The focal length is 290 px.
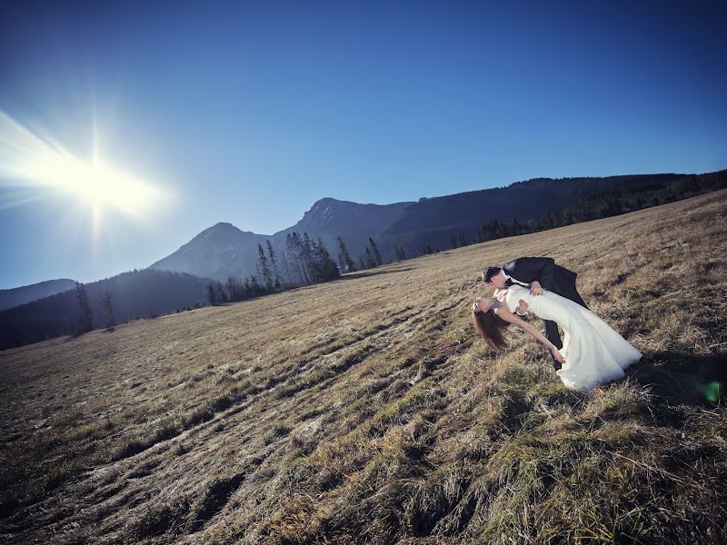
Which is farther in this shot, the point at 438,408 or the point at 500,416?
the point at 438,408

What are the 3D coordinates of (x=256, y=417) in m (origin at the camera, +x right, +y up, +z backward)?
(-3.51, -4.82, -9.75)

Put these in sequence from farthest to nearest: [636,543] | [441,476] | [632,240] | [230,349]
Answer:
[230,349]
[632,240]
[441,476]
[636,543]

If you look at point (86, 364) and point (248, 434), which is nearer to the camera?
point (248, 434)

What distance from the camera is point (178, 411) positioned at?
40.5 feet

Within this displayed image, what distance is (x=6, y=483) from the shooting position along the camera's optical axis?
9575 millimetres

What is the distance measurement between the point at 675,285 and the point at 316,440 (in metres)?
10.8

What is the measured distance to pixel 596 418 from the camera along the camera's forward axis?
412 centimetres

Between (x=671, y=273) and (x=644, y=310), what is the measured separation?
3605 millimetres

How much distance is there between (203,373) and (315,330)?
7094 millimetres

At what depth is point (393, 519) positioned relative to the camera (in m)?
3.85

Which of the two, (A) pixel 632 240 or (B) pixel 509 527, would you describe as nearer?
(B) pixel 509 527

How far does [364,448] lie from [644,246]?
17.0 m

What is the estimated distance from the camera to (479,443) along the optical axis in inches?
179

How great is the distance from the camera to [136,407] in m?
14.4

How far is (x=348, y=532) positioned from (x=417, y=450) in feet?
5.42

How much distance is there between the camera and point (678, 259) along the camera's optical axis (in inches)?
417

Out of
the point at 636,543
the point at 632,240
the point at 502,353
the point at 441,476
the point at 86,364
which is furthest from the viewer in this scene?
the point at 86,364

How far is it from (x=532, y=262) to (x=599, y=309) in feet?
13.4

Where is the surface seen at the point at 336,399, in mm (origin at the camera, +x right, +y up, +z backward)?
(-776, -3739, -8601)

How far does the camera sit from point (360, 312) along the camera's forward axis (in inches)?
910

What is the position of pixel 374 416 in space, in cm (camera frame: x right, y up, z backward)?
(27, -332, -671)

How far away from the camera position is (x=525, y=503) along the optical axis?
10.5 ft
